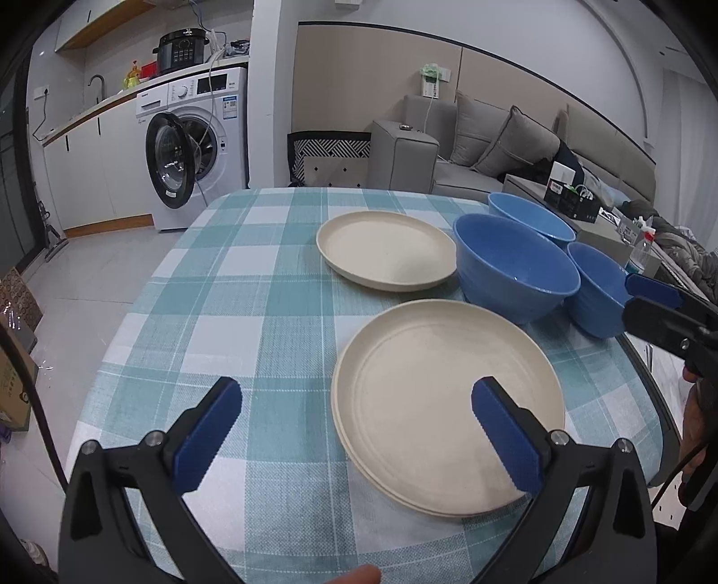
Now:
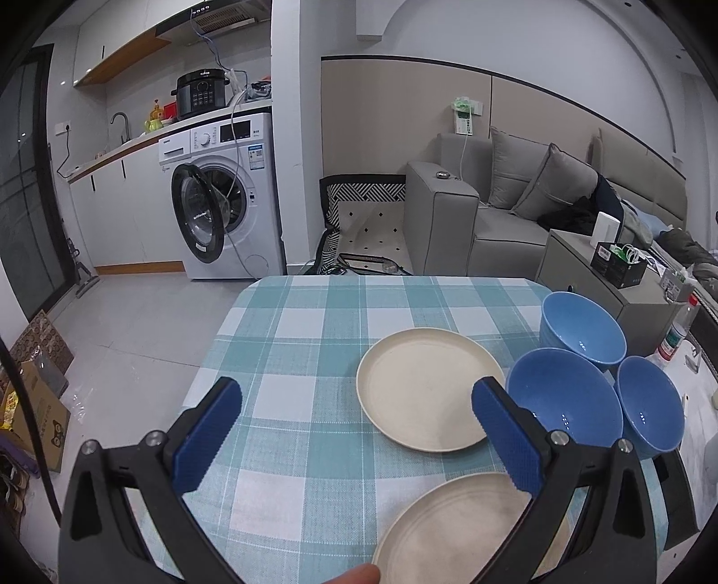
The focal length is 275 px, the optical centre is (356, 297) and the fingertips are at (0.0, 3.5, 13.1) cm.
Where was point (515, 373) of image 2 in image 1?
[461, 230]
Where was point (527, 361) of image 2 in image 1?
[472, 223]
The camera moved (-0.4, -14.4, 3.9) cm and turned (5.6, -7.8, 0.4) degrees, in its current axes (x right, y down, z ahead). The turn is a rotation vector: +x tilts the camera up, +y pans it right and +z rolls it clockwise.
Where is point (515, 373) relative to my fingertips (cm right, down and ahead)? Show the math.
In image 1: (461, 230)
Lens distortion: too large to triangulate
Depth by eye ≈ 25.6 cm
Right of the camera ≈ 17.4 cm
Down from the camera ≈ 8.2 cm
Offset = (right, down, depth) − fingertips = (17.4, 8.2, 25.6) − (0.0, 3.5, 13.1) = (17.4, 4.7, 12.5) cm
If I closed now, would that point be between the fingertips? no
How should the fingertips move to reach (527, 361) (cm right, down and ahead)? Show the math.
In image 1: (472, 223)
Lens distortion: too large to triangulate
Depth by eye ≈ 26.9 cm
Right of the camera ≈ 19.9 cm
Down from the camera ≈ 7.4 cm
Offset = (right, down, depth) − fingertips = (19.9, 7.4, 26.9) − (0.0, 3.5, 13.1) = (19.9, 3.9, 13.8) cm
If I closed now, would that point be between the fingertips? no
